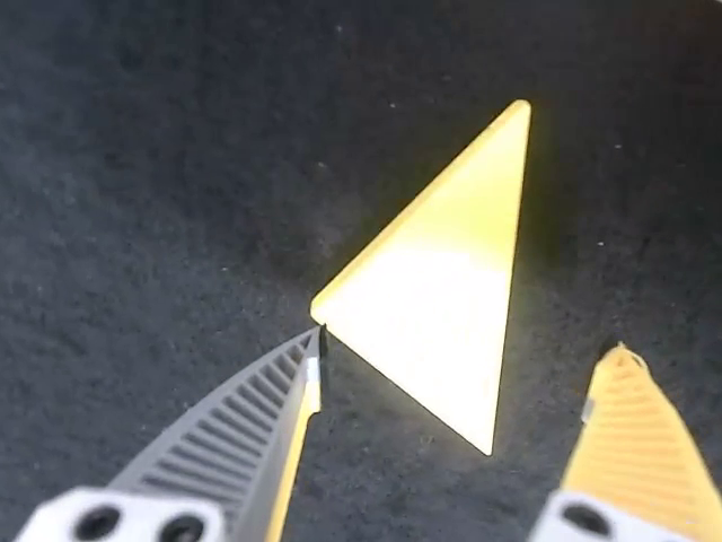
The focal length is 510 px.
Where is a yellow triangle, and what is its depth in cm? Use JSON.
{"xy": [459, 254], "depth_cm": 12.3}
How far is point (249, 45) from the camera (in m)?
0.104
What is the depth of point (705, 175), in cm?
11.9
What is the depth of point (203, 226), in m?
0.121
